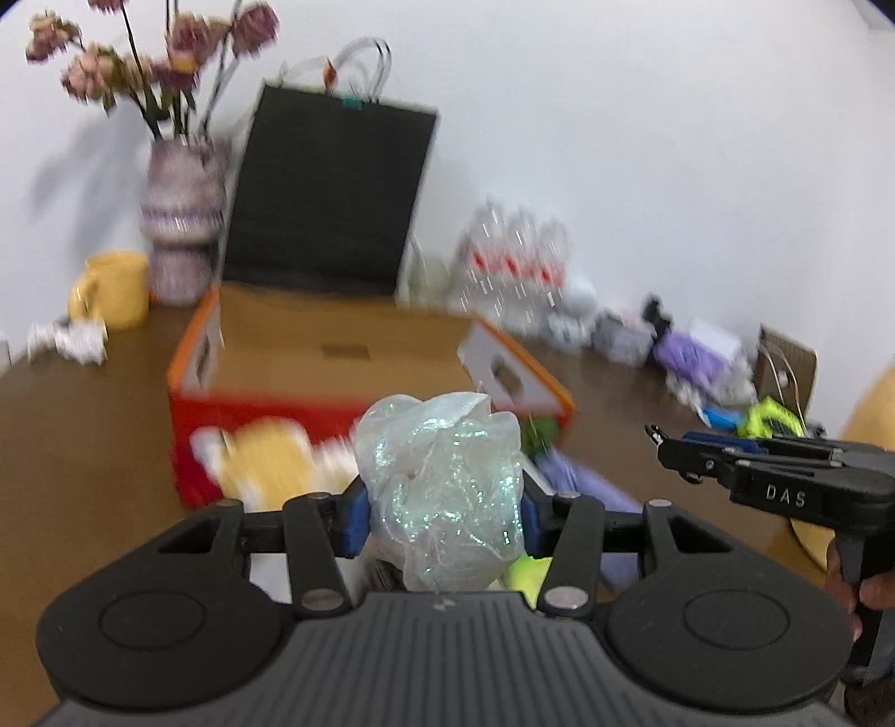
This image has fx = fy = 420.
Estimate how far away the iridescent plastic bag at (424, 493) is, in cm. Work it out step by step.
True size ≈ 4.6 cm
Edges: (369, 496), (521, 489)
Size in pixels = sqrt((521 - 369)^2 + (496 - 489)^2) = 152 px
Distance from the camera = focal length * true size / size in pixels = 420 * 4.6 / 152 = 12.7 cm
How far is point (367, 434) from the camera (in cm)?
14.7
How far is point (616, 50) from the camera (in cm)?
56.2
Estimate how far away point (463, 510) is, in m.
0.117
